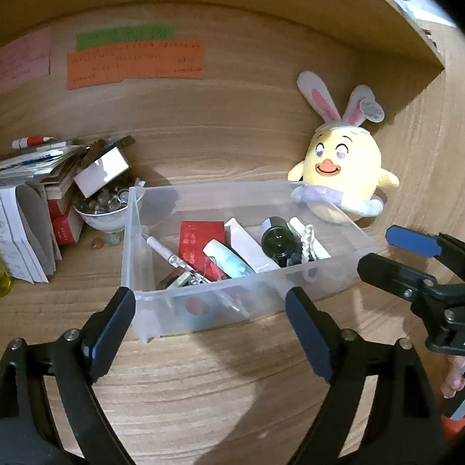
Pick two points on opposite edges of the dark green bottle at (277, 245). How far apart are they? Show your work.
True size ≈ 4.1 cm
Edges: (266, 255), (293, 233)
Size in pixels = √((293 − 266)² + (255 − 233)²) = 35 px
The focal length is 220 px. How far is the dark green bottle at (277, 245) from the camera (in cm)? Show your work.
Depth = focal length × true size / size in pixels = 220 × 4.1 / 35 = 25.8 cm
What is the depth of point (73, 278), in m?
0.234
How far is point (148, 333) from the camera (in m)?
0.177
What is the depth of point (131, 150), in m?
0.318
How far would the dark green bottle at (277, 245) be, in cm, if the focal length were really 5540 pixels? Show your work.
Depth = focal length × true size / size in pixels = 5540 × 4.1 / 35 = 649.0 cm
